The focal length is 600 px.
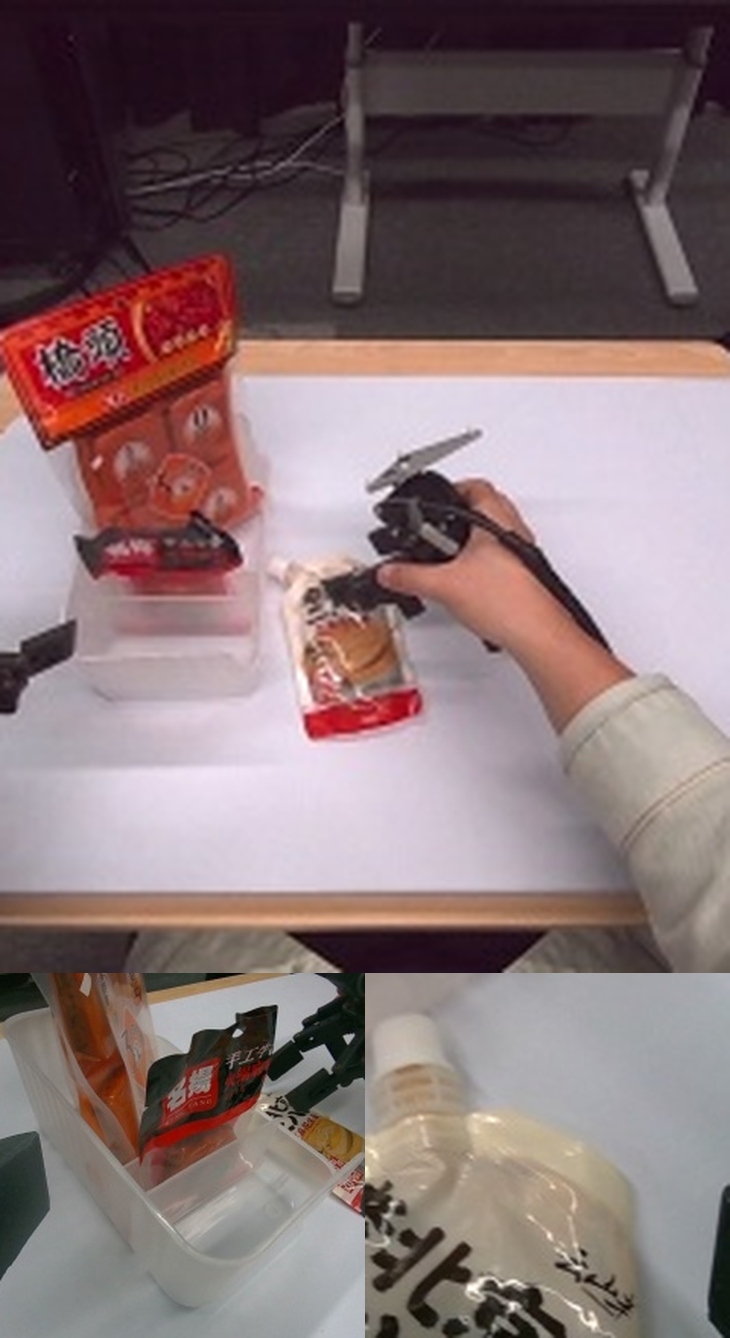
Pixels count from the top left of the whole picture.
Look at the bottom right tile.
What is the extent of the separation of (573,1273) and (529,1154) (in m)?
0.029

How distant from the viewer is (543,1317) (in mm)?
109

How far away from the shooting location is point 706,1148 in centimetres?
13.8

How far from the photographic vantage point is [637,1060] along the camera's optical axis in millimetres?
150

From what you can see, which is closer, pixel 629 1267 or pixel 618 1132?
pixel 629 1267

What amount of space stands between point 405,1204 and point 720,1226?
6.1cm

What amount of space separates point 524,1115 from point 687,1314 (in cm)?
5.8

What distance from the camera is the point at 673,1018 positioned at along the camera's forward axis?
15.5 centimetres

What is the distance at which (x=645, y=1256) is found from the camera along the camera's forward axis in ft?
0.418

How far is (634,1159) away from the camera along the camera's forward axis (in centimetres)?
13.8

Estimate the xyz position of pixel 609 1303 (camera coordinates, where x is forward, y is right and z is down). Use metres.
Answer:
(0.112, 0.011, 0.027)

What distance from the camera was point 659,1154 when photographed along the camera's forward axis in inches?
5.43

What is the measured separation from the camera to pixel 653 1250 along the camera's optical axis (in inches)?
5.03

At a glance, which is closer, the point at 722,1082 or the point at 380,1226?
the point at 380,1226

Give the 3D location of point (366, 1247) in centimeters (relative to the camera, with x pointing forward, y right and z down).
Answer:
(11.6, -3.6, 1.8)

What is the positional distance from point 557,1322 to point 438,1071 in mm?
63

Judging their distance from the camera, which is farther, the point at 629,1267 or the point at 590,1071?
the point at 590,1071

